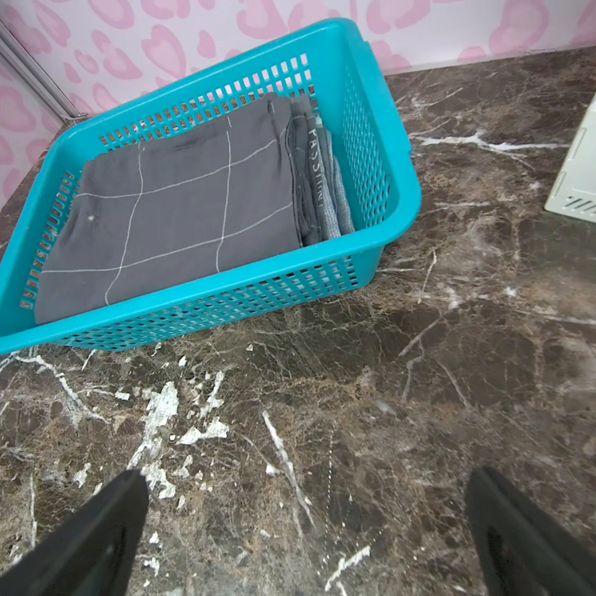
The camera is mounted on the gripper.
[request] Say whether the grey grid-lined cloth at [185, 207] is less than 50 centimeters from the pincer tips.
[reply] yep
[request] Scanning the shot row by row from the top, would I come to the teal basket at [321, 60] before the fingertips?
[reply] yep
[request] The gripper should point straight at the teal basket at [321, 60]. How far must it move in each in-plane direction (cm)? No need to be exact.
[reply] 2 to the right / 14 up
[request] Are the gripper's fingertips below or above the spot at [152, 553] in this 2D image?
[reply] above
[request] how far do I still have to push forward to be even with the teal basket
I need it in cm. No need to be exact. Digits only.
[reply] 34
